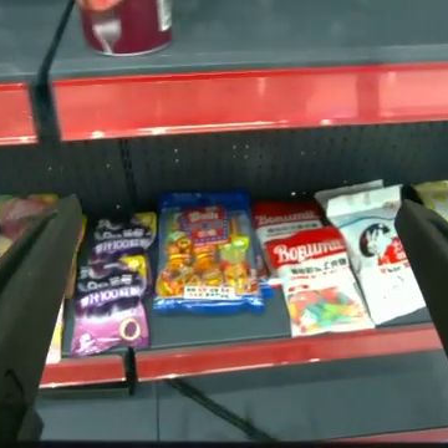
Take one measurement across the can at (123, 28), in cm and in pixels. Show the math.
Actual size ≈ 6.2 cm
Edges: (82, 28), (171, 28)
Apparent size = 171 - 82 = 89 px
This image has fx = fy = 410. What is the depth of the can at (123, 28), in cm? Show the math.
Distance from the camera = focal length * actual size / apparent size = 410 * 6.2 / 89 = 28.6 cm
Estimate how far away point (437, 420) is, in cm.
90.1
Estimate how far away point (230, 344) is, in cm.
58.3
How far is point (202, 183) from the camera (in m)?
0.735
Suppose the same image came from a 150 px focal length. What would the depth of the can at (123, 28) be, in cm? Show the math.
Distance from the camera = focal length * actual size / apparent size = 150 * 6.2 / 89 = 10.4 cm
